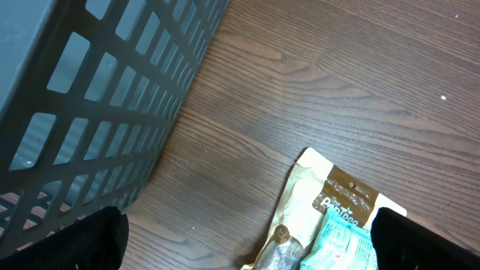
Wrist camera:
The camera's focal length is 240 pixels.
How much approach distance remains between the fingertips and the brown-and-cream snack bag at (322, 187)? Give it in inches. ~7.0 inches
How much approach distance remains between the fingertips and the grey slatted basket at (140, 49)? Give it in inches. ~3.7 inches
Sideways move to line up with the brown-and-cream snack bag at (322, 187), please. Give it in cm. Right: 10.4 centimeters
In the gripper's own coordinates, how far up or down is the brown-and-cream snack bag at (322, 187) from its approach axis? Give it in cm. Down: 12.3 centimeters
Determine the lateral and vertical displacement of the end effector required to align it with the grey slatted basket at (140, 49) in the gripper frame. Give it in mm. Left: 65 millimeters / up: 53 millimeters
